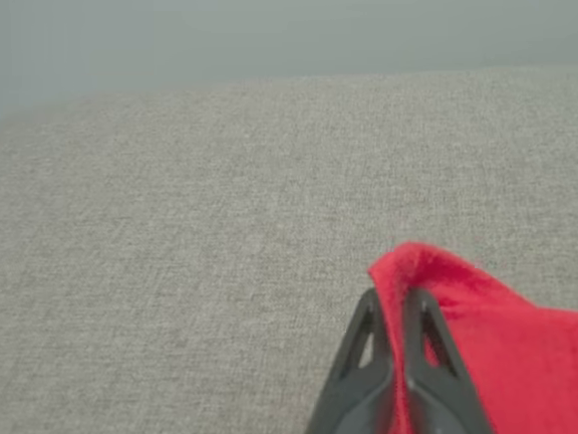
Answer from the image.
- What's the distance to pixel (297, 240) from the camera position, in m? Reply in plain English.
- In camera coordinates, pixel (297, 240) has a depth of 0.186 meters.
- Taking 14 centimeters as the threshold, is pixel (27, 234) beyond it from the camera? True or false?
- True.
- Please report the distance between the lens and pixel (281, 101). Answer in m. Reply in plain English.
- Pixel (281, 101) appears at a camera distance of 0.283 meters.
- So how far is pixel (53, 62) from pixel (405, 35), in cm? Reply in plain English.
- Measured in 3D, the distance from pixel (53, 62) to pixel (405, 35) is 40.8 centimeters.
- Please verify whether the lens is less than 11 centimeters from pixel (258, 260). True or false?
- False.
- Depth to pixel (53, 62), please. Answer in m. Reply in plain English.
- Seen from the camera, pixel (53, 62) lies at a depth of 0.656 meters.
